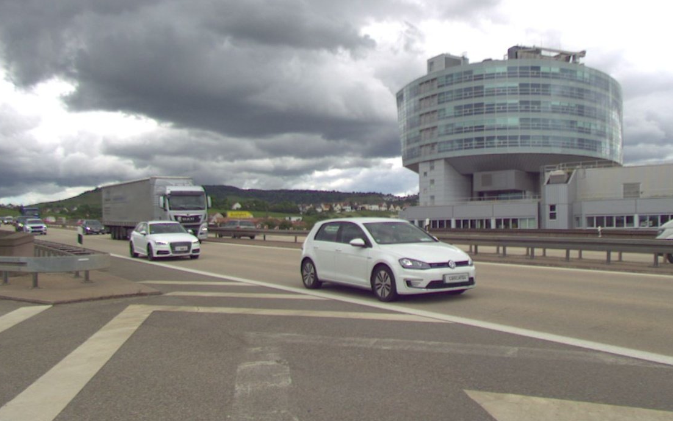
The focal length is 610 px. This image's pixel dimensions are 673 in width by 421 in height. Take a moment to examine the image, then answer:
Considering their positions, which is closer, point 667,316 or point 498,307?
point 667,316

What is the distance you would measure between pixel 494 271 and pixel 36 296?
1135 cm

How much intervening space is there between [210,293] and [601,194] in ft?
231

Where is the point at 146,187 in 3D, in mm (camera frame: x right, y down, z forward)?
(-11673, -1359, 38552)

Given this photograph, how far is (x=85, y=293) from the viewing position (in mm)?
14000

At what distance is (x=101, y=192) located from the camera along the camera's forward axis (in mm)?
48105

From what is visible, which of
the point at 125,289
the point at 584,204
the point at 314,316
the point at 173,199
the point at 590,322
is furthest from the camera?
the point at 584,204

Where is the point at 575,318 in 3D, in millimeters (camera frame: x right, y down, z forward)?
(3475, 1520, 8636)

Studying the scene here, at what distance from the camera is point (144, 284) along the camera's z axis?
16.7 m

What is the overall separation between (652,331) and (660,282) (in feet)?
19.4

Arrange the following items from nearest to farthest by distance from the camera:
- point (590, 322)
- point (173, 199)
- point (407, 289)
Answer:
point (590, 322) < point (407, 289) < point (173, 199)

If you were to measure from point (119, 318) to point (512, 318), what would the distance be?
6.37 m

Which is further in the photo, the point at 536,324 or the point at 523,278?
the point at 523,278

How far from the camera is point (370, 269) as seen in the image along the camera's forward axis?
1100 cm

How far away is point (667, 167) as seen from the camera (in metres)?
69.5

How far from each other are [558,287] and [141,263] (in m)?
16.4

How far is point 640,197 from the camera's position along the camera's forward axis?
7122 cm

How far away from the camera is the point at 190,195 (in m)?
37.6

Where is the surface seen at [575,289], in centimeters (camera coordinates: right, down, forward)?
(483, 156, 1202)

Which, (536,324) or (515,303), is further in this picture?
(515,303)

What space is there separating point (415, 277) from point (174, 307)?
4.50m

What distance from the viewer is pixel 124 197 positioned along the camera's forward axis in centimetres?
4283

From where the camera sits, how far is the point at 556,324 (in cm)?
813
